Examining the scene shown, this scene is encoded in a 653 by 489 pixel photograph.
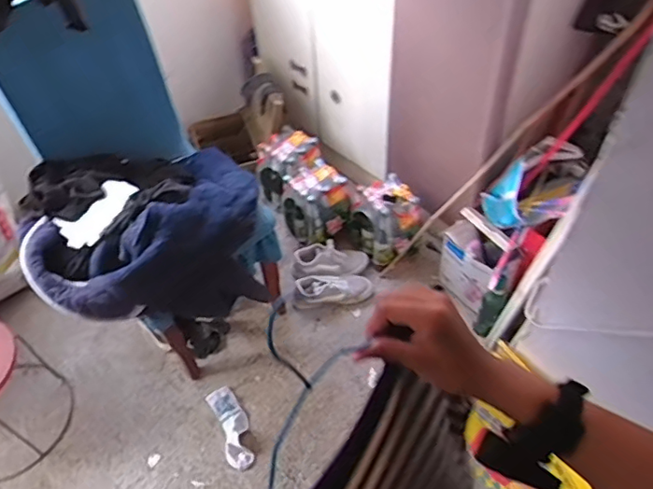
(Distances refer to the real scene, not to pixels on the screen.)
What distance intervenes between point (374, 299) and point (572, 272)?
34.96 inches

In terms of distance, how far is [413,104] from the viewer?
1746 millimetres

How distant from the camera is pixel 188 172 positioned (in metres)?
1.48

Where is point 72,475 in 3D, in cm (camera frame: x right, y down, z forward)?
(-70.3, 63.9, 148.4)

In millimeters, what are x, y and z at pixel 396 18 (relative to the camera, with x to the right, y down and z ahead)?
(202, -651, 1581)

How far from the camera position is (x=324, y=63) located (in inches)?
76.29

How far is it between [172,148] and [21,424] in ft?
2.98

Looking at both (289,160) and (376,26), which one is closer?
(376,26)

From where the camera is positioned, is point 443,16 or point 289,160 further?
point 289,160

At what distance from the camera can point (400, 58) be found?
1.66 metres

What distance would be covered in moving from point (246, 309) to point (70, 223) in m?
0.65

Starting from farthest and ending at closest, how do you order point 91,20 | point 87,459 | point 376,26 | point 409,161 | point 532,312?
point 409,161 → point 376,26 → point 87,459 → point 91,20 → point 532,312

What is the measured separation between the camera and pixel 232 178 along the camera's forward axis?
1.44 m

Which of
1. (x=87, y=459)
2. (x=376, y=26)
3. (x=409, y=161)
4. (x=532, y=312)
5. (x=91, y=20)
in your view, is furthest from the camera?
(x=409, y=161)

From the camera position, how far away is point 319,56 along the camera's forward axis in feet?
6.38

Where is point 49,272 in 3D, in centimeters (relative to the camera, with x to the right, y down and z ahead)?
(-63.1, 6.5, 123.5)

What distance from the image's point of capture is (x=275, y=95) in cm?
193.9

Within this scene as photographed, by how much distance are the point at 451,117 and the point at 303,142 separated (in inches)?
22.47

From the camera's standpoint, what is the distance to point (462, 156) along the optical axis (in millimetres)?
1711

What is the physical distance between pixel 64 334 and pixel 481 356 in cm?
171.2

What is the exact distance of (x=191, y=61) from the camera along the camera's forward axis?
7.422ft

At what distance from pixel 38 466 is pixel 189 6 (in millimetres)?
1646

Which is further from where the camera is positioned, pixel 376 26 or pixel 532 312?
pixel 376 26
